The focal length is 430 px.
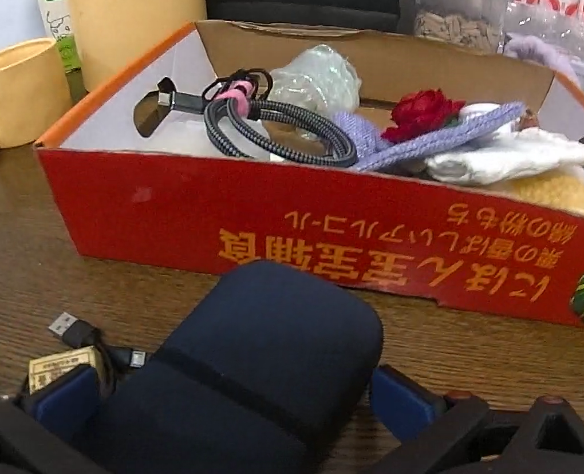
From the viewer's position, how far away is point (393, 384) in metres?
0.12

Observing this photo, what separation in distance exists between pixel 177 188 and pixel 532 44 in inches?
14.96

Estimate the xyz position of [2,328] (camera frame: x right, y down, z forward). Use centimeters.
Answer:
(-14.6, 4.5, 17.6)

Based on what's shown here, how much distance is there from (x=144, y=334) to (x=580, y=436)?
0.561ft

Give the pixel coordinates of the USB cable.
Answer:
[77,333]

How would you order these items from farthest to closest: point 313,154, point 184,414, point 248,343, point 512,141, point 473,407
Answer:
point 313,154 → point 512,141 → point 248,343 → point 184,414 → point 473,407

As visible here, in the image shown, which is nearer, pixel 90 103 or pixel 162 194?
pixel 162 194

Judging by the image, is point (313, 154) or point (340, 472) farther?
point (313, 154)

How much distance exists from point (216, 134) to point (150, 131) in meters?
0.08

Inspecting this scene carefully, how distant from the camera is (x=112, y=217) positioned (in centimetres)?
19.0

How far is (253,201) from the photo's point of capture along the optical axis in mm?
169

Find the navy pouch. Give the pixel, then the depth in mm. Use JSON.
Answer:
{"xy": [265, 348], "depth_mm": 143}

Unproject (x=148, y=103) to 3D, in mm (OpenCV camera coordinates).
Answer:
(-93, -90, 262)

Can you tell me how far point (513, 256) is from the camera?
165 millimetres

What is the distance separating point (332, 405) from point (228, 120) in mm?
159

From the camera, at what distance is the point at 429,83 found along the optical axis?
34.2 centimetres

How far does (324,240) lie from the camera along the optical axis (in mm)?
178

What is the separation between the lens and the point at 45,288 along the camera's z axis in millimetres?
198

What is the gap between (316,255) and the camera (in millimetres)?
185

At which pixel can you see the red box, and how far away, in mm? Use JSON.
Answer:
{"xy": [356, 222], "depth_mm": 168}
